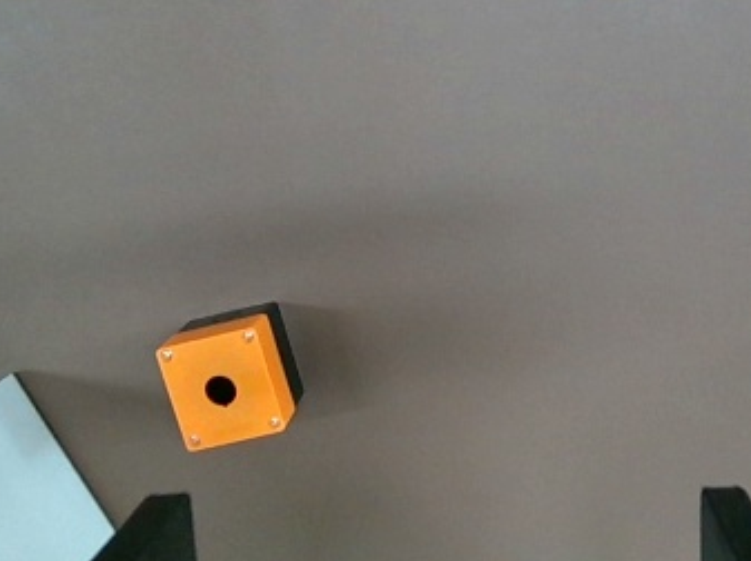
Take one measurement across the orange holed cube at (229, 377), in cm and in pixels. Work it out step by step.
Physical span ≈ 8.5 cm
Endpoints: (170, 395), (292, 360)
Span in the image = √((292 - 170)² + (395 - 360)²) = 127 px
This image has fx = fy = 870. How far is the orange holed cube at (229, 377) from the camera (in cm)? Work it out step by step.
Distance from the camera = focal length · physical span / span in the image = 870 · 8.5 / 127 = 58.2 cm
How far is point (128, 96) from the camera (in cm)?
62.0
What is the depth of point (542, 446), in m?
0.67
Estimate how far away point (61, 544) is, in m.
0.61
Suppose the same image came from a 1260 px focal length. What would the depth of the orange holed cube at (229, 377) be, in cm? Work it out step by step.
Distance from the camera = focal length · physical span / span in the image = 1260 · 8.5 / 127 = 84.3 cm
